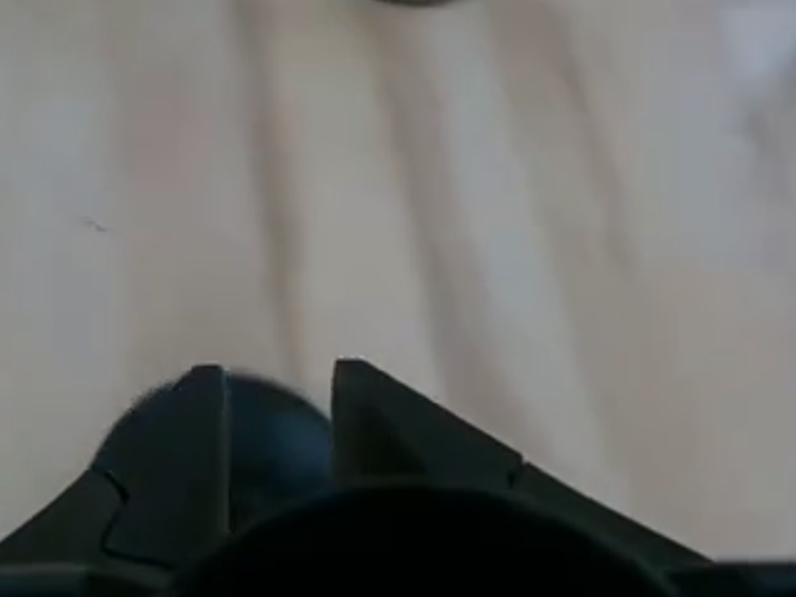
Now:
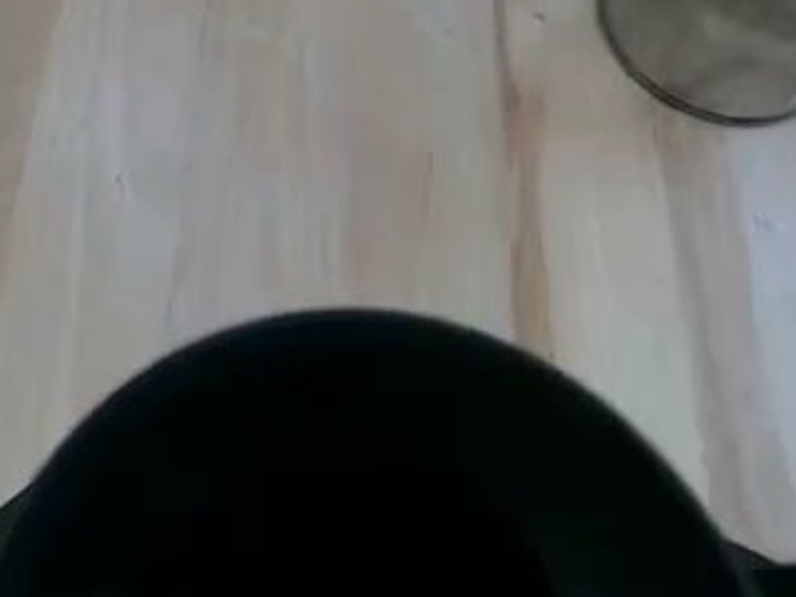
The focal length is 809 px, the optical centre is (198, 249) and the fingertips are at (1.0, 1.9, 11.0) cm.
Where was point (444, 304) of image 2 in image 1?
[201, 184]
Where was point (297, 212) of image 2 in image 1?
[74, 129]
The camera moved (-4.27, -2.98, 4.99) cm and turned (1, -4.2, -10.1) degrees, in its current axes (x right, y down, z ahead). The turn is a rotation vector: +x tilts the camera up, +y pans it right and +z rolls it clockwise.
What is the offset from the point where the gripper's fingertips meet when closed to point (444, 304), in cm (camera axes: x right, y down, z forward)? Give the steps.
Match in image 1: (201, 184)
Lens distortion: small
Without the rotation = (201, 184) rotated by (-1, 4.2, 10.1) degrees = (270, 205)
Shift in x = 270 - 444 = -174 px
Pixels from centre = 270 - 198 = 72 px
Depth = (focal length · move right - pixels from centre · move ahead) / shift = (809 · (-4.27) - 72 · 4.99) / (-174) = (-3454.43 - 359.28) / (-174) = -3813.71 / (-174) = 21.9 cm
Right of the camera = (x - centre x) · depth / focal length = (444 - 198) · 21.9 / 809 = 6.7 cm
Down from the camera = (y - centre y) · depth / focal length = (304 - 249) · 21.9 / 809 = 1.5 cm
Offset = (right, down, depth) - fingertips = (6.7, 1.5, 21.9) - (1.0, 1.9, 11.0) = (5.7, -0.4, 10.9) cm
Would closing now pinch that exact spot? no
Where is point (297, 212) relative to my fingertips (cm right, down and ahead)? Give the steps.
Match in image 1: (74, 129)
Lens distortion: small
Without the rotation = (74, 129) rotated by (-1, 4.2, 10.1) degrees = (155, 130)
Shift in x = 155 - 297 = -142 px
Pixels from centre = 155 - 198 = -43 px
Depth = (focal length · move right - pixels from centre · move ahead) / shift = (809 · (-4.27) - (-43) · 4.99) / (-142) = (-3454.43 - (-214.57)) / (-142) = -3239.86 / (-142) = 22.8 cm
Right of the camera = (x - centre x) · depth / focal length = (297 - 198) · 22.8 / 809 = 2.8 cm
Down from the camera = (y - centre y) · depth / focal length = (212 - 249) · 22.8 / 809 = -1.0 cm
Offset = (right, down, depth) - fingertips = (2.8, -1.0, 22.8) - (1.0, 1.9, 11.0) = (1.8, -2.9, 11.8) cm
Would closing now pinch that exact spot? no
